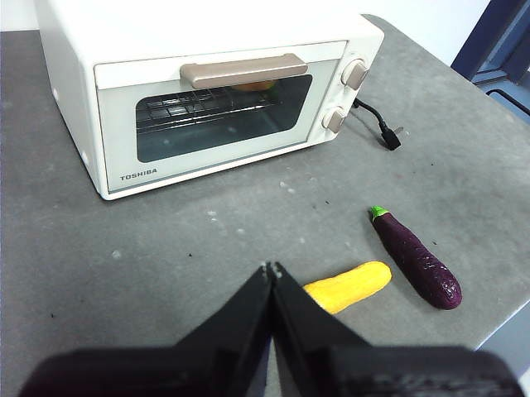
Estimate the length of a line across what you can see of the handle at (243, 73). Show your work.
Actual size ≈ 2.3 cm
Opposite edges: (242, 60), (244, 83)
Size in pixels = √((244 - 242)² + (83 - 60)²) = 23 px
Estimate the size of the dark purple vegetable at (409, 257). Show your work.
Actual size ≈ 14.8 cm
Opposite edges: (372, 220), (457, 305)
Size in pixels = √((457 - 372)² + (305 - 220)²) = 120 px
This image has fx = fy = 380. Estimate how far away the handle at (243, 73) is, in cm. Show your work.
Depth = focal length × actual size / size in pixels = 380 × 2.3 / 23 = 38.0 cm
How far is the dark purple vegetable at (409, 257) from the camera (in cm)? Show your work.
Depth = focal length × actual size / size in pixels = 380 × 14.8 / 120 = 46.9 cm
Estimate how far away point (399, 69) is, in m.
0.90
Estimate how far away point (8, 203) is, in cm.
42.7
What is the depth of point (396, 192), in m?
0.60
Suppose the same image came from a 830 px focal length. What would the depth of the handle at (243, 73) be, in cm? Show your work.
Depth = focal length × actual size / size in pixels = 830 × 2.3 / 23 = 83.0 cm
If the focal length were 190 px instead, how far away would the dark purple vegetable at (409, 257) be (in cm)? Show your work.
Depth = focal length × actual size / size in pixels = 190 × 14.8 / 120 = 23.4 cm
